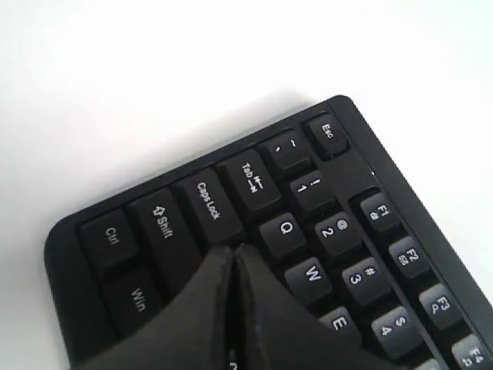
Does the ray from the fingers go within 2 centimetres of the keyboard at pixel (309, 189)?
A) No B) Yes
A)
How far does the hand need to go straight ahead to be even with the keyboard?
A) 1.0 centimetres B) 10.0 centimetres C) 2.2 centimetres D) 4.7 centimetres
D)
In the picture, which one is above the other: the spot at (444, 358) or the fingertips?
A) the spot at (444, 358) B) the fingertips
B)
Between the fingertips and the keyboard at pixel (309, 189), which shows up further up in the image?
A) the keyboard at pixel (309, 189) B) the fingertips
A)
